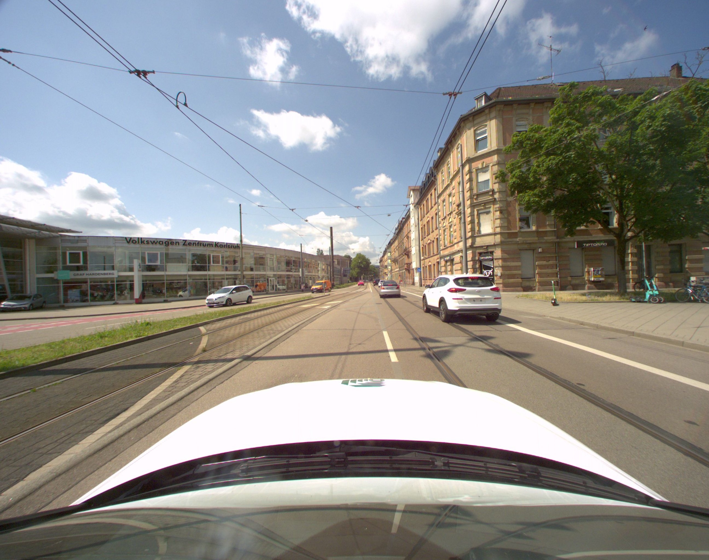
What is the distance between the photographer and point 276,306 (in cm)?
1686

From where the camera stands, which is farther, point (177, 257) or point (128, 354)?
point (177, 257)

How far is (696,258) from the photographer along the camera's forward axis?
2126cm

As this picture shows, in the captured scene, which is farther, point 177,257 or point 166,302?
point 177,257

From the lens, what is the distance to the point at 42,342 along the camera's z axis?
7959 millimetres

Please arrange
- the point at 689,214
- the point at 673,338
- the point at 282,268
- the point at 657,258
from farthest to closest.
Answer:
1. the point at 282,268
2. the point at 657,258
3. the point at 689,214
4. the point at 673,338

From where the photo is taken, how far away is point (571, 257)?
21854 mm

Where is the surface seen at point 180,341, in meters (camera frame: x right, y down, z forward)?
(-4.92, 1.70, 7.27)

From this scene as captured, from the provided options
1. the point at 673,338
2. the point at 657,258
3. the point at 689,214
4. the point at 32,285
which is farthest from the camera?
the point at 32,285

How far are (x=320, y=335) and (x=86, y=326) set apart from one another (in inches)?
470

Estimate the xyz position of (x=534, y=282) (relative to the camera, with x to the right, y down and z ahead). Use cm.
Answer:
(1432, 35, 2170)

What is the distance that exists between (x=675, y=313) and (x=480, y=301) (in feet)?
21.0

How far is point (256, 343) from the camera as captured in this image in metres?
6.76

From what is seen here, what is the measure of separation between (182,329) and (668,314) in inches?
617

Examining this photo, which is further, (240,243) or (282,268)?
(282,268)

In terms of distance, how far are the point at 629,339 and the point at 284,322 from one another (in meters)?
9.85

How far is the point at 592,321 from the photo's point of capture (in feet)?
25.5

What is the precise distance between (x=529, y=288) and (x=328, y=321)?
1932 centimetres

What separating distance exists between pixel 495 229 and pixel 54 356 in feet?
81.2

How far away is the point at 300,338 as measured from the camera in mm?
7126

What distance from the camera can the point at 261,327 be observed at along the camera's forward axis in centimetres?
896

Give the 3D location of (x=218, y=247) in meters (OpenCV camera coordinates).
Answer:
(-18.52, -4.07, 34.74)

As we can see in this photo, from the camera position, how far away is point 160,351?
6.24m
